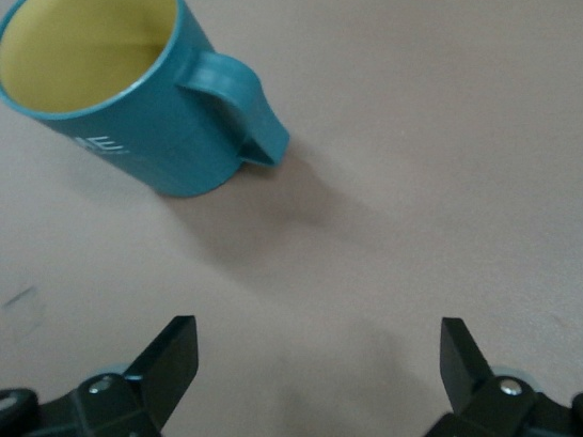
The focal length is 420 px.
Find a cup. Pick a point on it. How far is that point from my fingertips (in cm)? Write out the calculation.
Where the fingertips would meet: at (319, 341), depth ~ 16.4 cm
Cup: at (117, 74), depth ~ 22.1 cm
Forward = object depth - fingertip depth = 22.1 - 16.4 = 5.7 cm
Right of the fingertips ~ -11.2 cm
Down from the fingertips ~ -12.2 cm
Total distance = sqrt(forward**2 + right**2 + down**2) = sqrt(5.7**2 + (-11.2)**2 + (-12.2)**2) = 17.5 cm
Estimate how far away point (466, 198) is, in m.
0.217
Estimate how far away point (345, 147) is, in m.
0.237
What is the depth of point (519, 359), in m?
0.186
